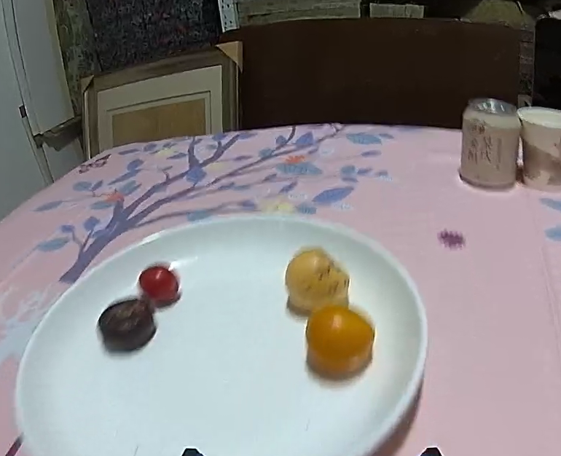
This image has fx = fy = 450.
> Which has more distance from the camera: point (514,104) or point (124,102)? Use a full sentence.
Comparing how far point (124,102) and point (514,104) are from the camera, the farther is point (124,102).
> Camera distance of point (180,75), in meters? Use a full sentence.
Point (180,75) lies at roughly 1.422 m from the camera.
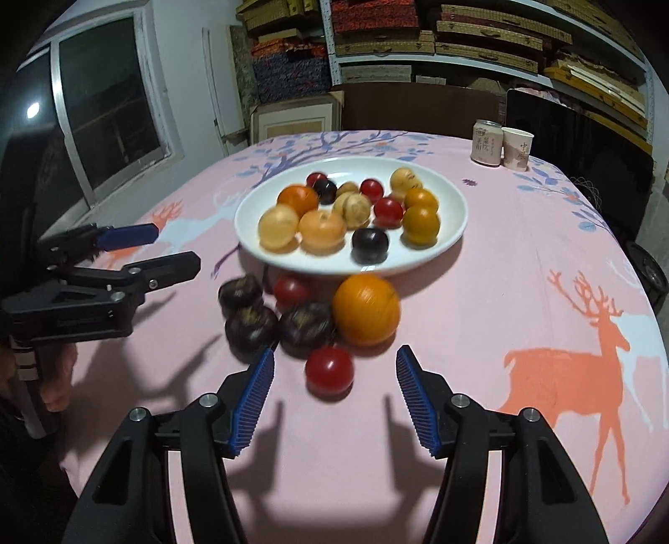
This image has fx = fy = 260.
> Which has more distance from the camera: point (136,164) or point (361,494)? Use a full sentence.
Comparing how far point (361,494) and point (136,164) are from the camera, the farther is point (136,164).
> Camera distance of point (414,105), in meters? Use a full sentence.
Point (414,105) lies at roughly 1.038 m from the camera.
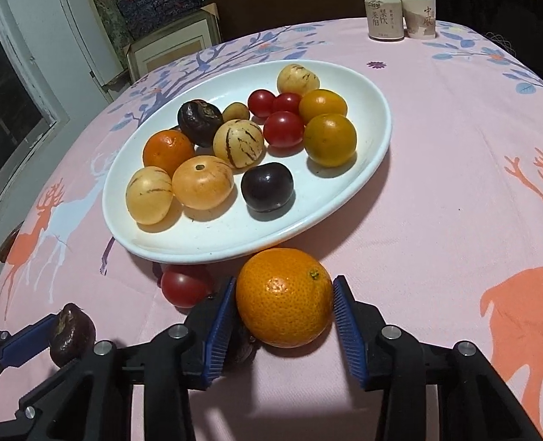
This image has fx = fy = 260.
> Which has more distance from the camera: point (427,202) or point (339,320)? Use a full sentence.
Comparing how far point (339,320) and point (427,202) are from the camera, the farther is point (427,202).
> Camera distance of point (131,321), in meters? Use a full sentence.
Point (131,321) lies at roughly 0.161 m from the camera.
